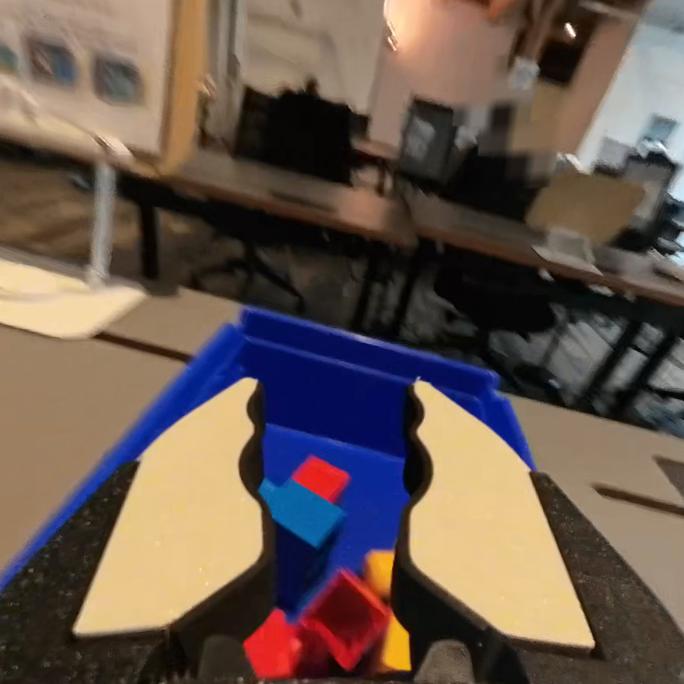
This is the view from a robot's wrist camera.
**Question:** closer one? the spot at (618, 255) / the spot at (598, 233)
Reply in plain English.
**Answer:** Of the spot at (618, 255) and the spot at (598, 233), the one in front from the camera's view is the spot at (598, 233).

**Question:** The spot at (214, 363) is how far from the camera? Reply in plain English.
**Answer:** The depth of the spot at (214, 363) is 0.30 m.

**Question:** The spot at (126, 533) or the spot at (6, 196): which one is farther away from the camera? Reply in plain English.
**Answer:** Of the spot at (126, 533) and the spot at (6, 196), the one sitting further away is the spot at (6, 196).

